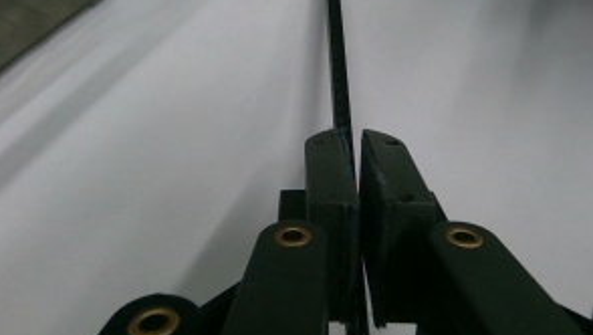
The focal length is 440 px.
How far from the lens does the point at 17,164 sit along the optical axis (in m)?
0.130

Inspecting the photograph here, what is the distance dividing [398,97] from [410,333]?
88 mm

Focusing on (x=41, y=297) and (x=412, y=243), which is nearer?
(x=412, y=243)

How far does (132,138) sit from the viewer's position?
13.9cm

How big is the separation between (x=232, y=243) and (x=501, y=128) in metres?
0.105

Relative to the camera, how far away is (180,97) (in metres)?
0.149

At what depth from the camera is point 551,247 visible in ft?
0.446

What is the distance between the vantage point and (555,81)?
17.4 cm

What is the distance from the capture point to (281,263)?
0.215ft

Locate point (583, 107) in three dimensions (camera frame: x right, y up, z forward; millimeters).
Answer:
(115, 24, 168)

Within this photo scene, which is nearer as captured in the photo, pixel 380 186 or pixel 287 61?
pixel 380 186

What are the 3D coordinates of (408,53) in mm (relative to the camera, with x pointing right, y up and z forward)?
(45, 46, 172)

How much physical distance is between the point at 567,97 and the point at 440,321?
0.472 feet

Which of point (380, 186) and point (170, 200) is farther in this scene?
point (170, 200)

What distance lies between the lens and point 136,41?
0.522 ft

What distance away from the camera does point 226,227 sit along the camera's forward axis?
0.128 meters

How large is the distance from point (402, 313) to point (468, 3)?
0.540 ft

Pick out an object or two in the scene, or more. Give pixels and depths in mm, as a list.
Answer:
- chopstick (335, 49): 159 mm
